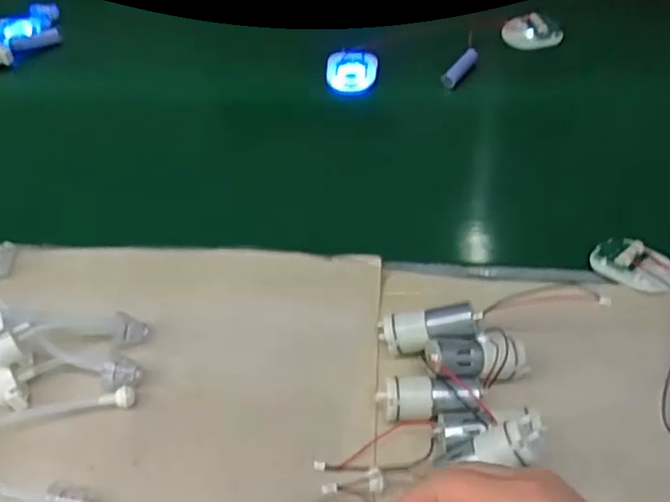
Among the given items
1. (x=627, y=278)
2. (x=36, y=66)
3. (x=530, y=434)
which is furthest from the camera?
(x=36, y=66)

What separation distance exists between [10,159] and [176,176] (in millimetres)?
188

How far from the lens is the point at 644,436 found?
39.2 centimetres

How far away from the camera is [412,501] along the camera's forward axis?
296 millimetres

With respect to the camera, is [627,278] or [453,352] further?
[627,278]

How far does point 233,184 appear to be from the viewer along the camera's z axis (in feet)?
2.730

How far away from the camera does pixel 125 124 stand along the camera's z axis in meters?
0.756

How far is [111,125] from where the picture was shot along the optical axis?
745mm

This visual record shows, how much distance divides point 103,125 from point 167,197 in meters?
0.113

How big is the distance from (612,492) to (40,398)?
0.361 metres

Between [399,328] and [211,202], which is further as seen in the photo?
[211,202]

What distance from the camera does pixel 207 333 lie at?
17.82 inches

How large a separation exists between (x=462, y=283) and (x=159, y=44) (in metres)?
0.500

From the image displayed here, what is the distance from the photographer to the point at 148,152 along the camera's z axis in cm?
77.4

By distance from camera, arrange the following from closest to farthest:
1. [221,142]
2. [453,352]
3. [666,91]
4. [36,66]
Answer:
[453,352]
[36,66]
[221,142]
[666,91]

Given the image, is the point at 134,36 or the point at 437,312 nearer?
the point at 437,312

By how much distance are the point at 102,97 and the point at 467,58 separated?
41.0 centimetres

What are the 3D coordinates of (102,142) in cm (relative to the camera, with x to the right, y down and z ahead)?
(-26.8, -12.5, 73.9)

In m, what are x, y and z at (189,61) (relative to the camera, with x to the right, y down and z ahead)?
(-0.179, -0.232, 0.787)

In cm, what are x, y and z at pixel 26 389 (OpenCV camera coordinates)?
(-20.3, 9.1, 42.2)

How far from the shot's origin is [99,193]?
74.1cm

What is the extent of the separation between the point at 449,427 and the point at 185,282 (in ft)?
0.679

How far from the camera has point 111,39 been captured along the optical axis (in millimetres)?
732
